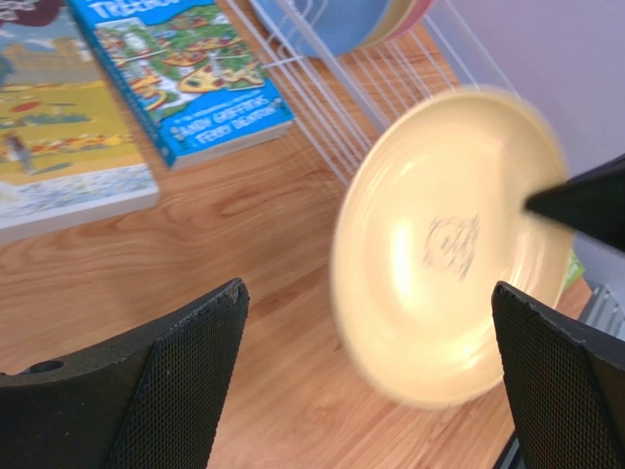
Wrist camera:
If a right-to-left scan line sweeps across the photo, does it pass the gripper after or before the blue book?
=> Before.
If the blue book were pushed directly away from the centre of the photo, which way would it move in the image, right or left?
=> Left.
